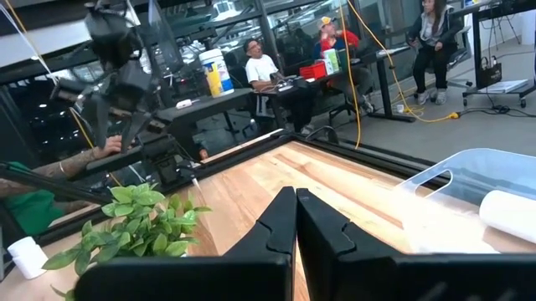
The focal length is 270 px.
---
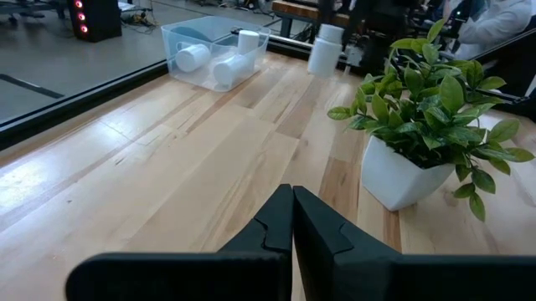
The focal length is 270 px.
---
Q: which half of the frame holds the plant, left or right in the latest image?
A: right
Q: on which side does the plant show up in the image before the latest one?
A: left
